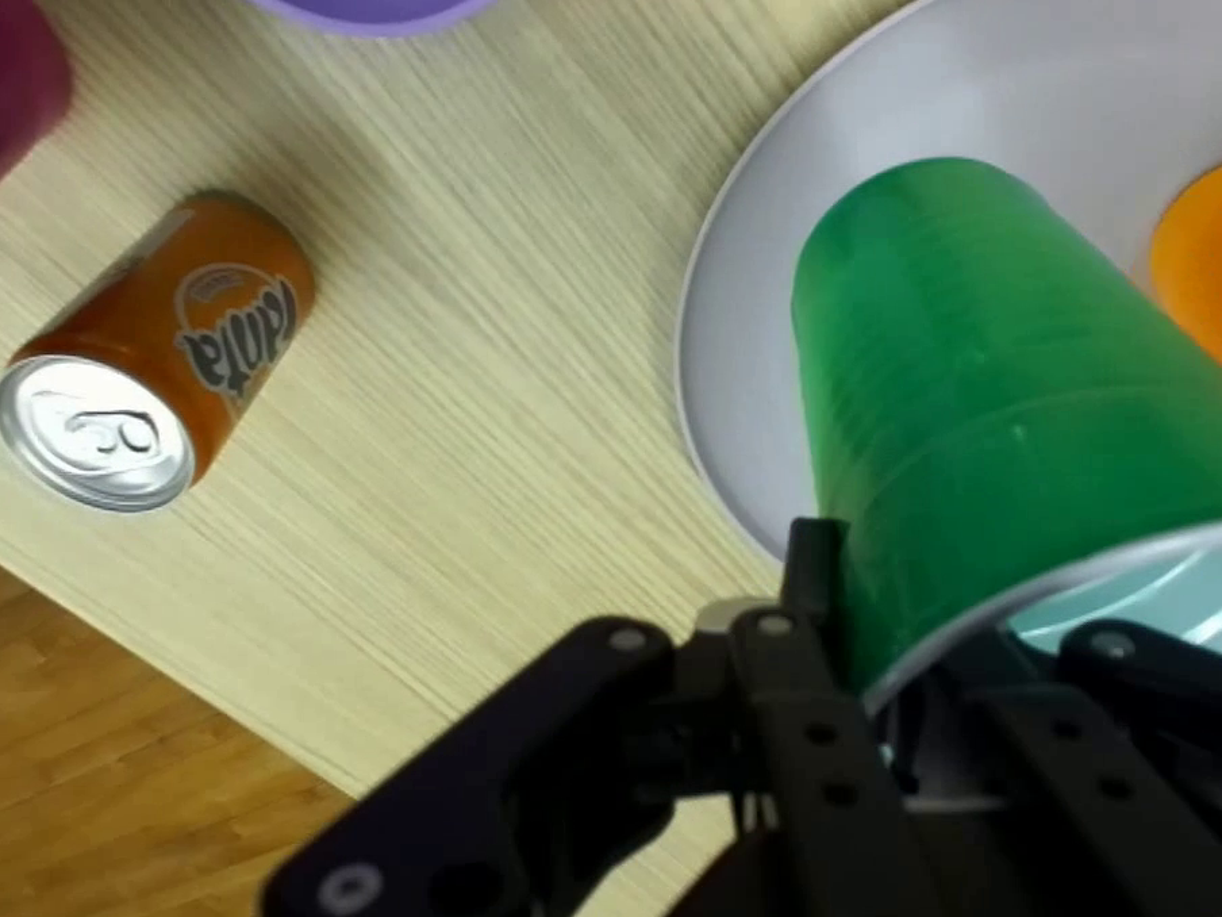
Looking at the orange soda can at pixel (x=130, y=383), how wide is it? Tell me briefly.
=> About 5.5 cm.
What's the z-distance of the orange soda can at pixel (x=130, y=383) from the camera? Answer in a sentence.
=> It's about 26.0 cm away.
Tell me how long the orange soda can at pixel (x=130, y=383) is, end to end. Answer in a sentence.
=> I'd put the orange soda can at pixel (x=130, y=383) at 11.2 cm.
